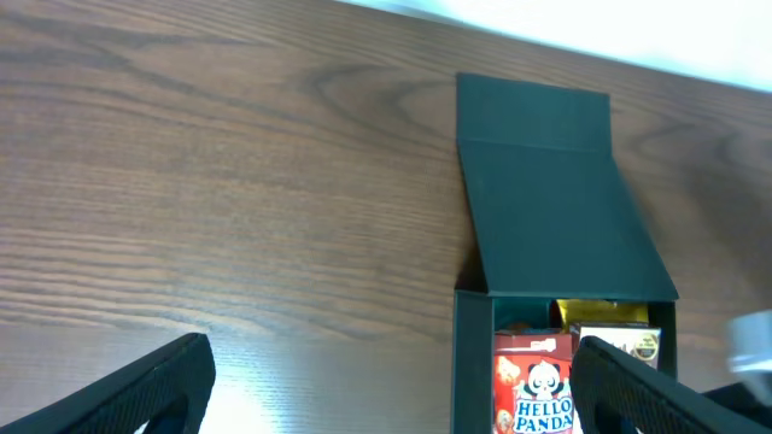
From the camera's view, which side of the lid at (567,246), left or right, is nearer to the gripper? -> left
Say the lid at (567,246) is blown rightward. Does it drift toward the edge or the middle of the image? -> the edge
